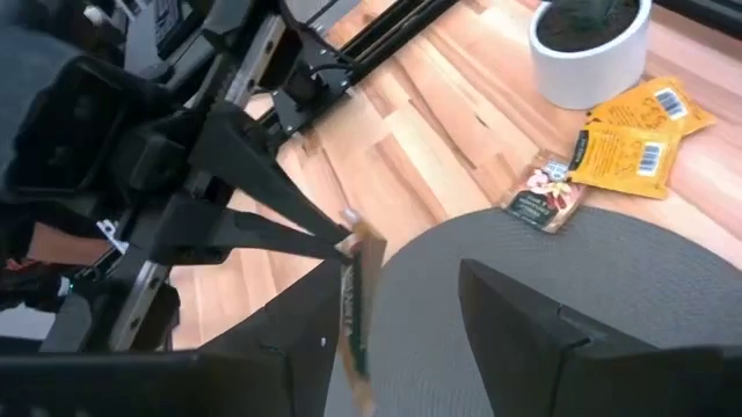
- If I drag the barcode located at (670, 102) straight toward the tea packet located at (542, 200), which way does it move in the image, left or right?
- Left.
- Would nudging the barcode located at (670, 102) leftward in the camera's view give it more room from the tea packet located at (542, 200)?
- No.
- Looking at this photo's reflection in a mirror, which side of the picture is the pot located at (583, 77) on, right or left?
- Left.
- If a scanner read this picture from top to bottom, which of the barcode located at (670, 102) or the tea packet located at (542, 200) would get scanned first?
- The barcode.
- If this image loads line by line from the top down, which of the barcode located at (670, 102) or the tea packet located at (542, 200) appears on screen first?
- The barcode.
